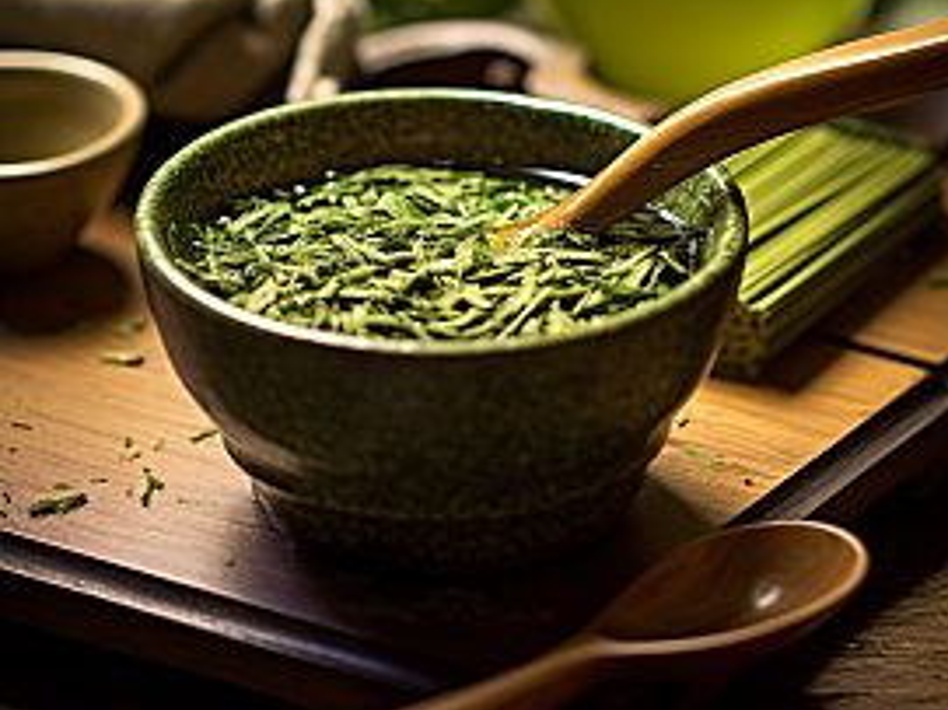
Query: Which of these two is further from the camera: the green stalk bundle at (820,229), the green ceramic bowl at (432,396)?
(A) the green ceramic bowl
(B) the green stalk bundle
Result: B
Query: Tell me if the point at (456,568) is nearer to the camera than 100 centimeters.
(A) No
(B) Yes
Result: B
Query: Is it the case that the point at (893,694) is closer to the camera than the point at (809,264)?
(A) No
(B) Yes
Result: B
